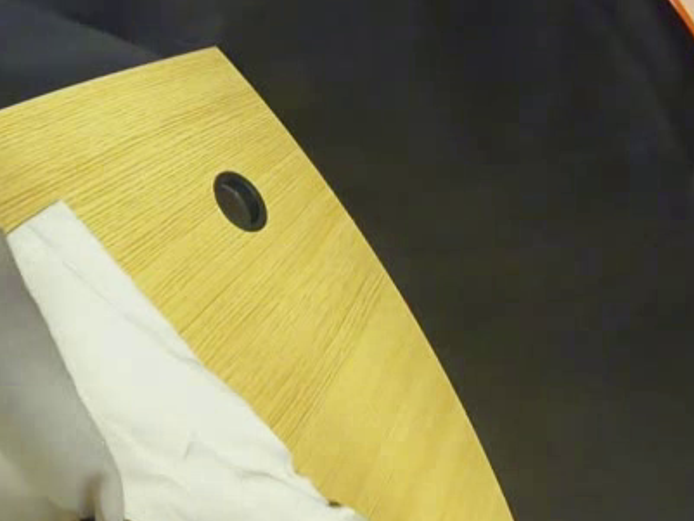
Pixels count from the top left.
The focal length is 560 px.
**Question:** camera to pixel x=215, y=511 distance pls
**Answer:** ~31.6cm.

**Question:** Checking: how far is pixel x=146, y=473 from my camera right now?
**Answer:** ~28.8cm.

**Question:** What depth would a depth sensor at the camera report for pixel x=210, y=38?
**Answer:** ~53.2cm.

**Question:** Depth of pixel x=547, y=173 from the viewer?
**Answer:** ~45.9cm.

**Question:** Estimate the depth separation of pixel x=468, y=283 relative to pixel x=293, y=14.
**Answer:** ~9.0cm.

**Question:** Distance of pixel x=210, y=38 relative to pixel x=215, y=511?
**Answer:** ~49.9cm.

**Question:** What's the depth of pixel x=409, y=32 in this frame?
**Answer:** ~44.1cm.

**Question:** What is the Euclidean distance between pixel x=409, y=32 and pixel x=146, y=473?
**Answer:** ~42.9cm.

